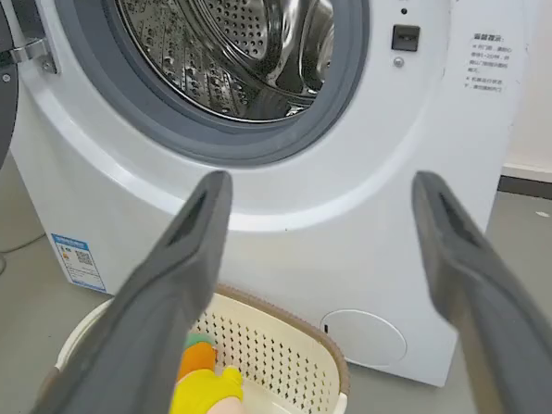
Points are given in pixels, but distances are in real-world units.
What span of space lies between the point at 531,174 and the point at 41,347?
3.076 feet

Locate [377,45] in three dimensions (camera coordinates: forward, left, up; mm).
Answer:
(379, -88, 141)

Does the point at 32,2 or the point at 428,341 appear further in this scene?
the point at 428,341

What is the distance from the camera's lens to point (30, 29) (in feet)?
1.649

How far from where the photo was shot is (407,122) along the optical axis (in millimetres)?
410

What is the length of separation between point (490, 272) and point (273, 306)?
554 millimetres

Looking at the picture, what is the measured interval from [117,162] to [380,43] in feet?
1.227

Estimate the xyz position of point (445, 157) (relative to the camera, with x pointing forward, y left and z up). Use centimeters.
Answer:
(39.8, -15.4, 4.4)

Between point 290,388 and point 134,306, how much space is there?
576mm

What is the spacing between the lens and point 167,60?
71.1 centimetres

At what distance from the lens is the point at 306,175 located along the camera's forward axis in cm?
49.3

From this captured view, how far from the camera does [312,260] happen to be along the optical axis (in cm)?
54.3

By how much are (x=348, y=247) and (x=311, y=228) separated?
1.84 inches

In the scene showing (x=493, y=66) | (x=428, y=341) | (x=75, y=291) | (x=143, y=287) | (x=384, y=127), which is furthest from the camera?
(x=75, y=291)

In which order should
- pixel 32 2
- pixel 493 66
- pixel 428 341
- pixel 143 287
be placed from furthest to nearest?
pixel 428 341 → pixel 32 2 → pixel 493 66 → pixel 143 287

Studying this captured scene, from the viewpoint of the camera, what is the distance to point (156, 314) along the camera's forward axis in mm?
77

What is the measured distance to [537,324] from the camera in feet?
0.228

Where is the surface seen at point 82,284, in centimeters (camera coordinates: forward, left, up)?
(78.2, 31.5, -12.5)

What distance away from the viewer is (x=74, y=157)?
0.594 meters

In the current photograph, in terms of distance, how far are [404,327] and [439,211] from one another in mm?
500

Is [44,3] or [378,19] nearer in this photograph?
[378,19]

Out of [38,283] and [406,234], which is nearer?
[406,234]

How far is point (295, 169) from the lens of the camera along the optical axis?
0.494 metres
